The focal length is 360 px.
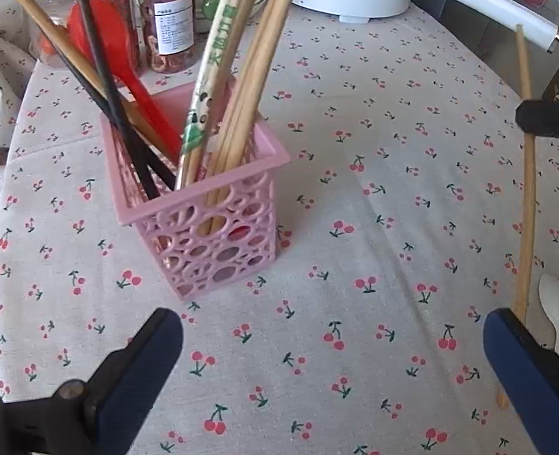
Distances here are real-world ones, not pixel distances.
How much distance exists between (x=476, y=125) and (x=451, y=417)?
0.938 ft

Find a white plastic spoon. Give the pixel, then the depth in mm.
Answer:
[556, 306], 210 mm

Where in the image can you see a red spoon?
[109, 44]

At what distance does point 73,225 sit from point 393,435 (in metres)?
0.260

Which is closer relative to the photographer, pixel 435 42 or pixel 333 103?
pixel 333 103

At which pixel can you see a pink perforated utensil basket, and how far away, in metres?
(208, 219), 0.164 metres

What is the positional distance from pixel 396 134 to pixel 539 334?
21.2cm

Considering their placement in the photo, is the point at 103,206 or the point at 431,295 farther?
the point at 103,206

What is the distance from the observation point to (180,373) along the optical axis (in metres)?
0.193

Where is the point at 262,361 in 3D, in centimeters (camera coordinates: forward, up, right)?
(19.9, -7.8, -1.1)

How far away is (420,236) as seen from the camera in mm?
248

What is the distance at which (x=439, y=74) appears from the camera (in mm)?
369

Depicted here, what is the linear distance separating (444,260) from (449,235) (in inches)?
0.93

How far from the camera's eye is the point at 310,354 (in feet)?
0.662

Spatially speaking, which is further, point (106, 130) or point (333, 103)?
point (333, 103)

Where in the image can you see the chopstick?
[526, 207]

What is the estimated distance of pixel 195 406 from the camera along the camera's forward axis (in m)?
0.182

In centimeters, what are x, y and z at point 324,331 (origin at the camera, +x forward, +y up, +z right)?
(21.0, -6.3, 2.6)

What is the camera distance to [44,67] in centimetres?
34.8

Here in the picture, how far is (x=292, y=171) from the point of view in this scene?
0.277 metres

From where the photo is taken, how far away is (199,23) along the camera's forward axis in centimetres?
36.1

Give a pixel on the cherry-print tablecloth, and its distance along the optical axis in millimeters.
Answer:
[347, 399], 187 millimeters
